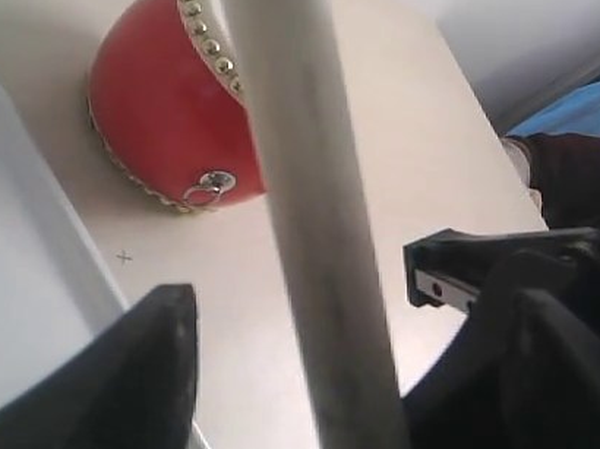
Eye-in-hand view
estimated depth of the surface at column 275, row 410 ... 42 centimeters.
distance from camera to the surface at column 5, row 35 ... 41 centimeters.
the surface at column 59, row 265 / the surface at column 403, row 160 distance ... 43 centimeters.
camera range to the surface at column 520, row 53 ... 128 centimeters.
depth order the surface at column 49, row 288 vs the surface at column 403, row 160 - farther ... The surface at column 403, row 160.
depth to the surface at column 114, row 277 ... 39 centimeters.
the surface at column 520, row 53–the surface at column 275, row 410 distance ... 104 centimeters.
